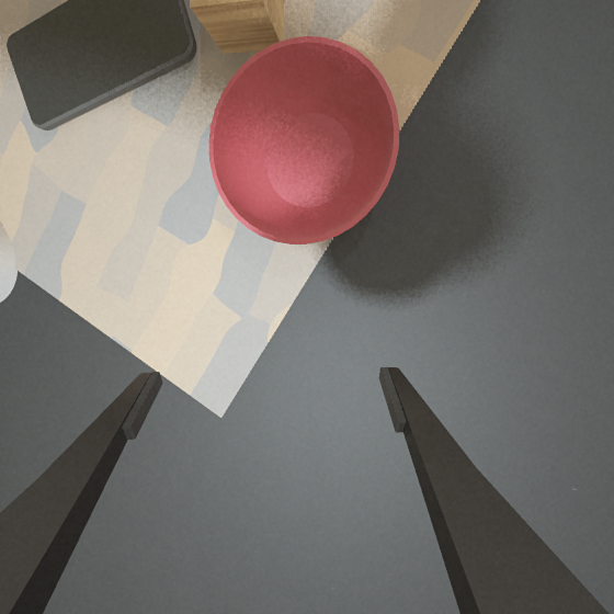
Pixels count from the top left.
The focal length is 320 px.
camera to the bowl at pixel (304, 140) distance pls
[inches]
Measured from the camera, the bowl at pixel (304, 140) is 8.6 inches away.
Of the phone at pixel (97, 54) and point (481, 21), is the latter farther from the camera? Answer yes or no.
no
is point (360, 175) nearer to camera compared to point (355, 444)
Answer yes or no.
yes
